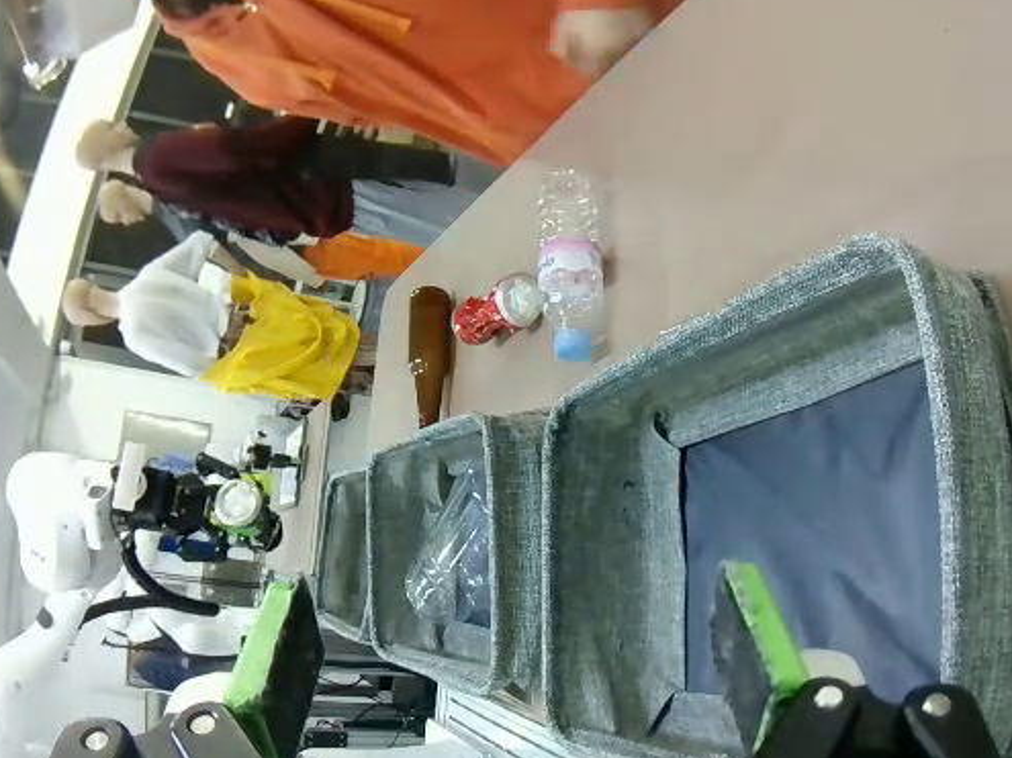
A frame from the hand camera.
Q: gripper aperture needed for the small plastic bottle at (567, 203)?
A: The physical width of the small plastic bottle at (567, 203) comes out to 5.2 cm.
